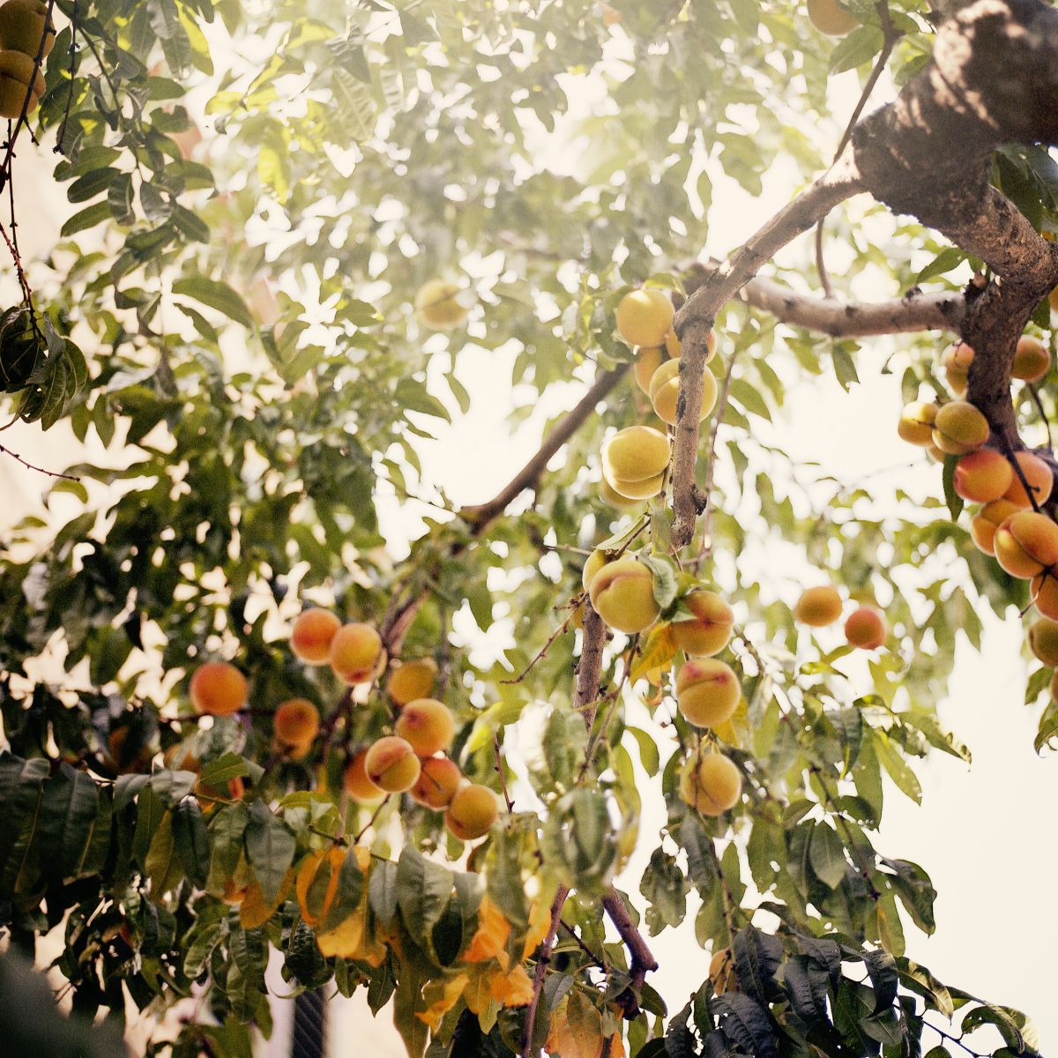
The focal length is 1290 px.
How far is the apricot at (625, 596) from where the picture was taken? 97.2 cm
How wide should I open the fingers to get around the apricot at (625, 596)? 5.8 cm
